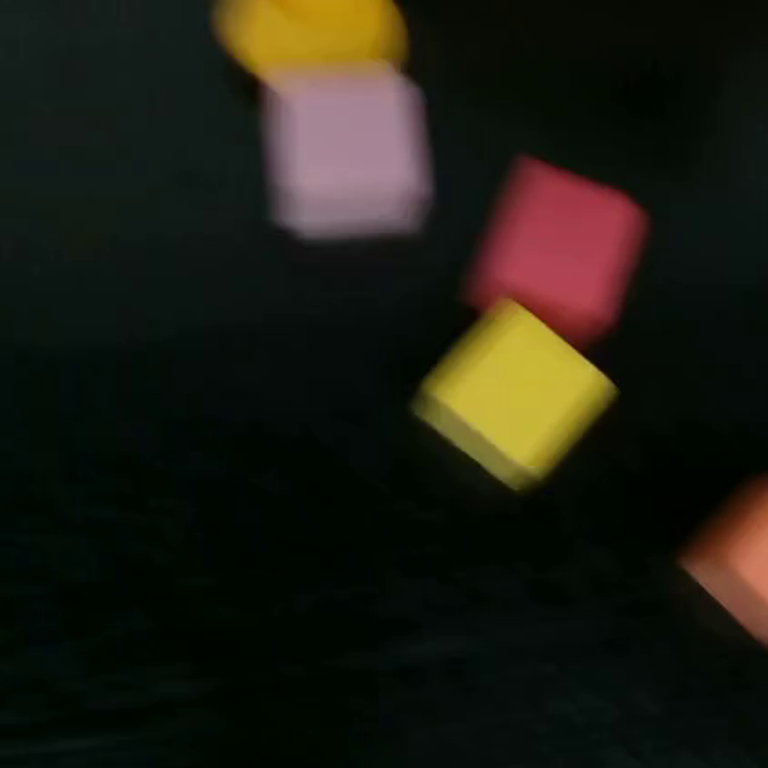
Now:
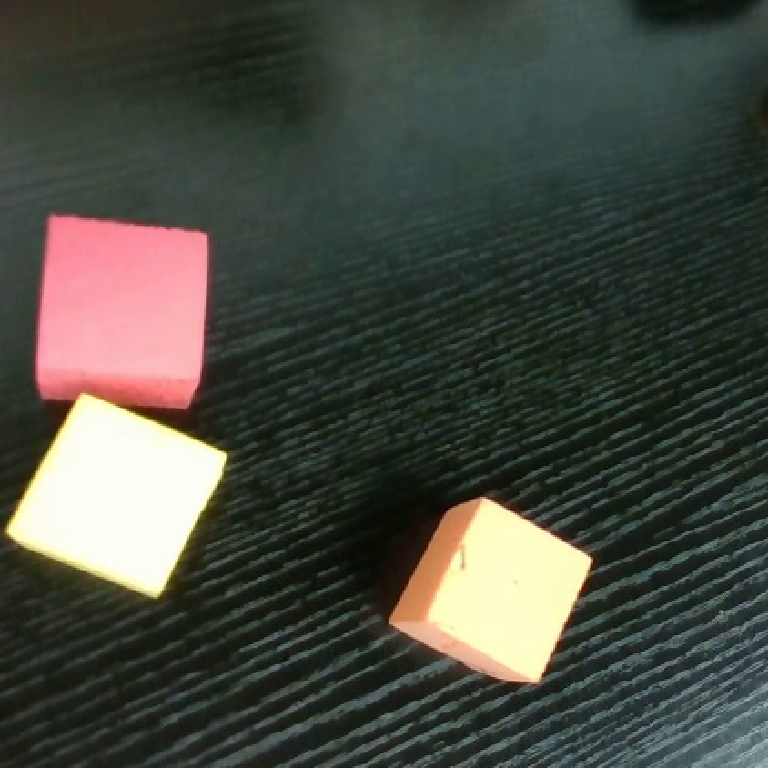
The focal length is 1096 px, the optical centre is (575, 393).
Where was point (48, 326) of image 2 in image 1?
[502, 245]
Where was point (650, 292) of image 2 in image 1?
out of view
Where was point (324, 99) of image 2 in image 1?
[742, 112]
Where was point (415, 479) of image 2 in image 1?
[738, 457]
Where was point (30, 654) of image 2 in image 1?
[408, 505]
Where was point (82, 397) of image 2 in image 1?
[514, 308]
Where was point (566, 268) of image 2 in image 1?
out of view
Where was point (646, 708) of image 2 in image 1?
on the gripper
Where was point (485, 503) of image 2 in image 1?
out of view
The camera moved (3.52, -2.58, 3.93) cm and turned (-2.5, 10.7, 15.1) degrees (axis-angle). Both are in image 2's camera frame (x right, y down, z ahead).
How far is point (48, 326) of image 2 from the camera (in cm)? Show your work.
In image 1: (502, 245)
Lens distortion: small
Without the rotation = (502, 245) rotated by (2.5, -10.7, -15.1) degrees = (248, 243)
Shift in x = 248 − 48 = 200 px
Pixels from centre = 248 − 575 = -327 px
Depth = (focal length × move right − pixels from centre × move ahead) ÷ shift = (1096 × 3.52 − (-327) × 3.93) ÷ 200 = (3857.92 − (-1285.11)) ÷ 200 = 5143.03 ÷ 200 = 25.7 cm
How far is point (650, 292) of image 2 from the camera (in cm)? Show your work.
In image 1: out of view, so can't triangulate
Depth by eye ≈ 37.0 cm
